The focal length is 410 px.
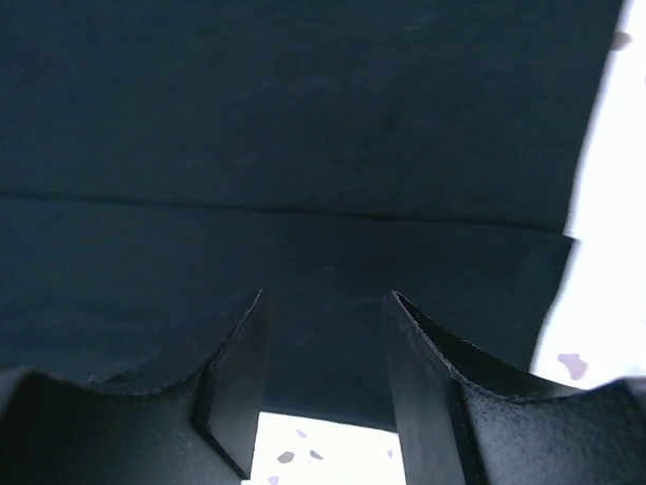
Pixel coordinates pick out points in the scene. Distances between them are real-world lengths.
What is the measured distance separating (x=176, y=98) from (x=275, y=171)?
5.3 cm

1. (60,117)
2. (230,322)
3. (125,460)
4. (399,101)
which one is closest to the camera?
(125,460)

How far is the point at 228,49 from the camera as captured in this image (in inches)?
6.77

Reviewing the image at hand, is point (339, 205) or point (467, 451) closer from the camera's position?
point (467, 451)

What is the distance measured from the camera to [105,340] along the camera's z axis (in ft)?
0.766

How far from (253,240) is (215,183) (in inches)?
1.26

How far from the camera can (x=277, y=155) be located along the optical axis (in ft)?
0.602

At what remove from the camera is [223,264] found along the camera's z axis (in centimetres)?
20.5

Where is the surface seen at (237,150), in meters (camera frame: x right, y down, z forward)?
(-0.038, -0.041, 0.186)

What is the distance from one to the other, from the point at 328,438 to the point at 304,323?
7.7 centimetres

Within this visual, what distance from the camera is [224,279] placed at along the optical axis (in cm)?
20.8

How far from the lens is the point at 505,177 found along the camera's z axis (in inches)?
6.67

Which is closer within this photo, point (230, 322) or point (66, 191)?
point (230, 322)

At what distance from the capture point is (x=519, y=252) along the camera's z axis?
0.179 m

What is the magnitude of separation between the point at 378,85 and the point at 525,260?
0.099 m

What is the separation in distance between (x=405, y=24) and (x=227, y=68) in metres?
0.074

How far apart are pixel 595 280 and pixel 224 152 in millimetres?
174

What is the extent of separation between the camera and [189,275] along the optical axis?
0.691 ft

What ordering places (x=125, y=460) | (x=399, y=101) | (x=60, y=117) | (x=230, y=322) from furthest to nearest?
(x=60, y=117) > (x=399, y=101) > (x=230, y=322) > (x=125, y=460)

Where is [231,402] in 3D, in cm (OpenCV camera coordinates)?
(-2.0, 3.5, 9.1)

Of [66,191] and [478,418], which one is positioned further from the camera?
[66,191]

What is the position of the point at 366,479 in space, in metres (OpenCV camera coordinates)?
(0.026, 0.141, 0.240)

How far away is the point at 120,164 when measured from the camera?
0.647 feet
